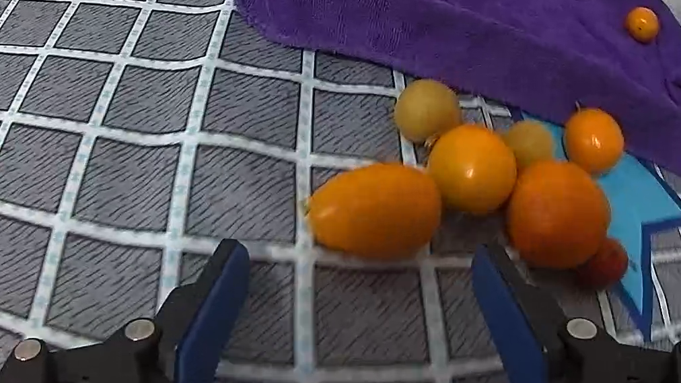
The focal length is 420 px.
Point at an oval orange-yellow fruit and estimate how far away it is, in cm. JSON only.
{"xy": [377, 209], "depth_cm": 12.0}
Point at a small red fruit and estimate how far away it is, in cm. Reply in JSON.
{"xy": [603, 260], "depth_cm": 13.5}
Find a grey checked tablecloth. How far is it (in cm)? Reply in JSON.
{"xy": [53, 103], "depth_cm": 13.2}
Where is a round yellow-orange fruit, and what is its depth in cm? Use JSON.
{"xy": [472, 167], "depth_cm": 13.7}
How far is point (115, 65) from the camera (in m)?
0.15
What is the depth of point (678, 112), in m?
0.18
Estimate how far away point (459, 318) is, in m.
0.12
